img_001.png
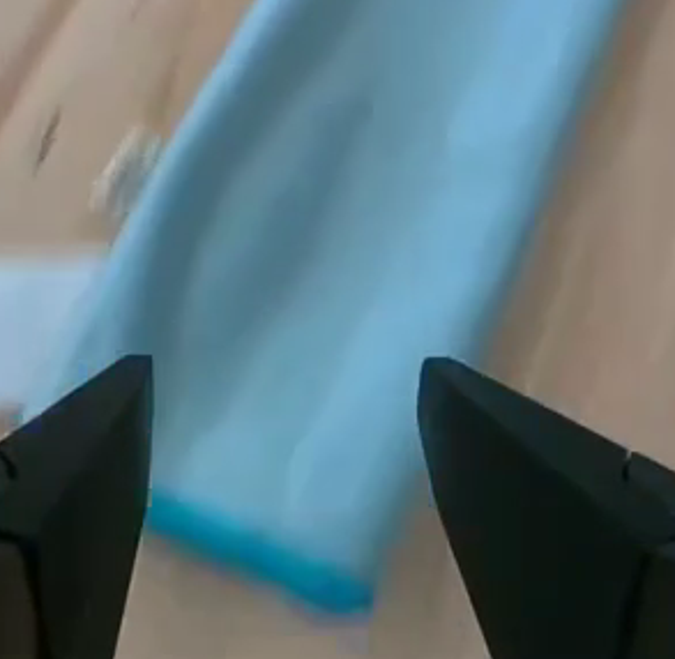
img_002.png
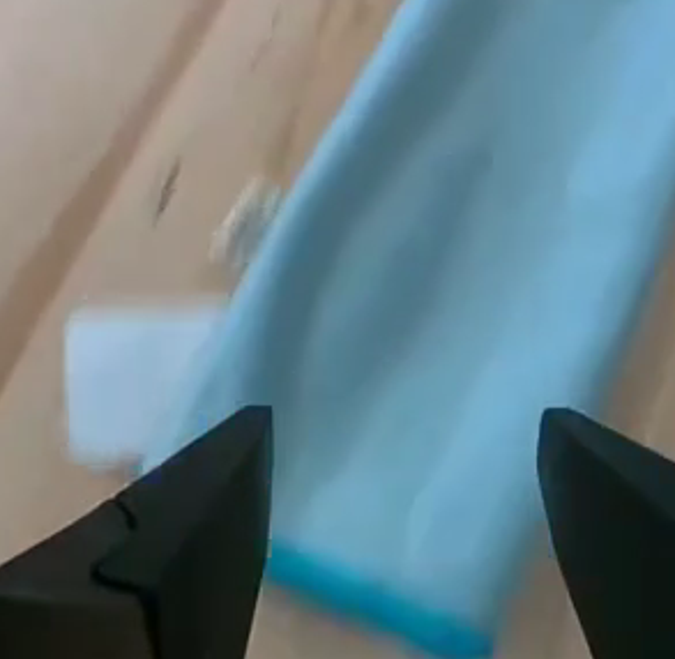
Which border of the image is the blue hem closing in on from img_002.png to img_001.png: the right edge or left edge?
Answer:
left edge
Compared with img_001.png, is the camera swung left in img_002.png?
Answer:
yes
